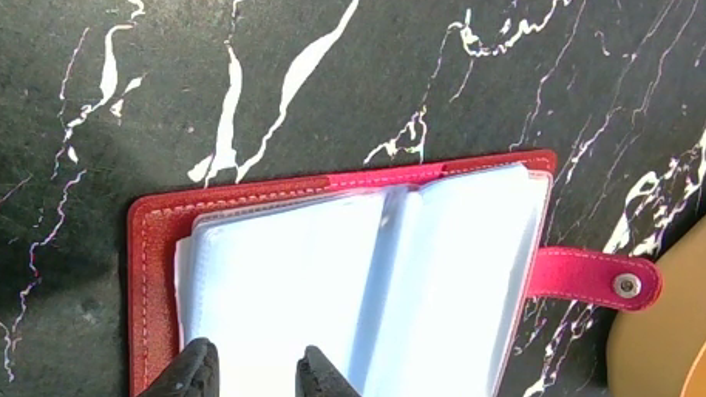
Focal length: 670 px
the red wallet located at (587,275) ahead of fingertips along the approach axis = 8 cm
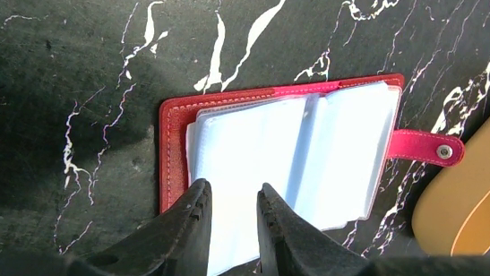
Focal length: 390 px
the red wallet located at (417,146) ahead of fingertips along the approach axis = 8 cm
